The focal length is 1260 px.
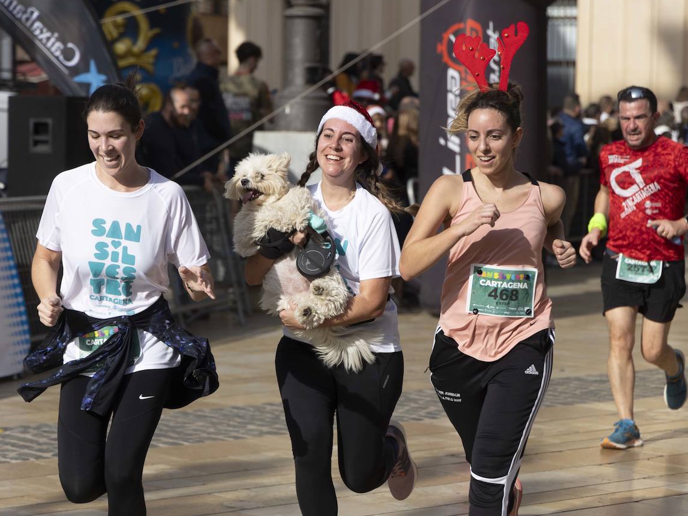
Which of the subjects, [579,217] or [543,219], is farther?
[579,217]

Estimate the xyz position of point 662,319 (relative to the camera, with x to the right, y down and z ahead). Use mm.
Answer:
(1886, 361, 7449)

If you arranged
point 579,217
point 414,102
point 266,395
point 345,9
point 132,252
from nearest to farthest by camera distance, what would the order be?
point 132,252, point 266,395, point 414,102, point 579,217, point 345,9

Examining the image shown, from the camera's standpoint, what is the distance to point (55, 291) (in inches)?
184

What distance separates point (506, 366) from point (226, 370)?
5344mm

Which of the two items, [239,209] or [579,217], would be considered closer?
[239,209]

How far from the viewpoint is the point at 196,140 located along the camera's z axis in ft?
40.5

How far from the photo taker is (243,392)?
9089mm

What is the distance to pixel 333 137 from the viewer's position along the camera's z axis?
16.4ft

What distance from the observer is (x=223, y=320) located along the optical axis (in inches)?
495

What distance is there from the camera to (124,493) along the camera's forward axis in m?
4.63

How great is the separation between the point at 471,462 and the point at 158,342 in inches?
50.6

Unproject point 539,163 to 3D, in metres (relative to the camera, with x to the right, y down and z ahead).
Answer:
(1.90, -0.92, 12.28)

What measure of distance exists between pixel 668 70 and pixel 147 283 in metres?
27.5

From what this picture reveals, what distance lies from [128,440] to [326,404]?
795 mm

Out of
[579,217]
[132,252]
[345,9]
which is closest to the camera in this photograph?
[132,252]

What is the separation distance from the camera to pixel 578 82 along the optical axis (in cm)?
3128

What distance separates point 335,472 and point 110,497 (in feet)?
7.66

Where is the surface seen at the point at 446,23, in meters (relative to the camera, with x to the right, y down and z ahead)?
(0.97, -2.23, 12.03)

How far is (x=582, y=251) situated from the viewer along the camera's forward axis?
23.0 feet

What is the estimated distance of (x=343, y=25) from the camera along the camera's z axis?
104 ft

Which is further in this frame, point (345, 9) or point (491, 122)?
point (345, 9)

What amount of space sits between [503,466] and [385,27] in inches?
1069
